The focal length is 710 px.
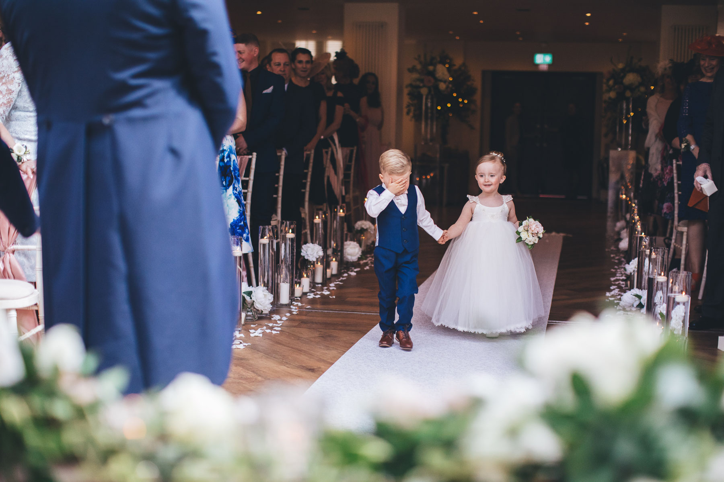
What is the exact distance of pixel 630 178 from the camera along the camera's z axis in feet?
34.3

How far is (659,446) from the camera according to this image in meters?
0.69

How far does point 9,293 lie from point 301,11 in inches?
394

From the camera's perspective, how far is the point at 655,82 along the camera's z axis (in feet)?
32.2

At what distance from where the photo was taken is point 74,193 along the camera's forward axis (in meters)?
1.33

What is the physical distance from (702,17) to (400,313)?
28.5ft

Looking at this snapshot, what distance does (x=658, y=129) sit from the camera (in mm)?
6984

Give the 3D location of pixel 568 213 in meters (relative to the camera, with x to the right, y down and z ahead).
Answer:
(3.47, -0.47, 11.98)

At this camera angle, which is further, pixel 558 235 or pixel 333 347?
pixel 558 235

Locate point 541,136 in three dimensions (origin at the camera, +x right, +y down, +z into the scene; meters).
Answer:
(3.96, -2.31, 15.81)

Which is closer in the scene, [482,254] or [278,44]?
[482,254]

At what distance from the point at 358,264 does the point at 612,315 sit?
5531 mm

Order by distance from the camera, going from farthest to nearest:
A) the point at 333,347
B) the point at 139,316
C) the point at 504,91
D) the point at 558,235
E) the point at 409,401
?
the point at 504,91
the point at 558,235
the point at 333,347
the point at 139,316
the point at 409,401

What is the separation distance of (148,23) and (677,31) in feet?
34.9

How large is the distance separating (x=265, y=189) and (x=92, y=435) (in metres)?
4.31

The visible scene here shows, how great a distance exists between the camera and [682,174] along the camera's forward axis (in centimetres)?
523

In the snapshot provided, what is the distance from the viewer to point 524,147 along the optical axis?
627 inches

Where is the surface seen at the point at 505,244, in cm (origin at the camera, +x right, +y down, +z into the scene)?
(82, 2, 408)

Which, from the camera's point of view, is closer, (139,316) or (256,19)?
(139,316)

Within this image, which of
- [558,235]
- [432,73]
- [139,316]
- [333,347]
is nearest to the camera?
[139,316]

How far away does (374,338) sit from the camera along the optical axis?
3.99 m

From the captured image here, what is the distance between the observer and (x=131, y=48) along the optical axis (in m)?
1.31

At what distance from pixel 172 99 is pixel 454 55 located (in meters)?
15.0
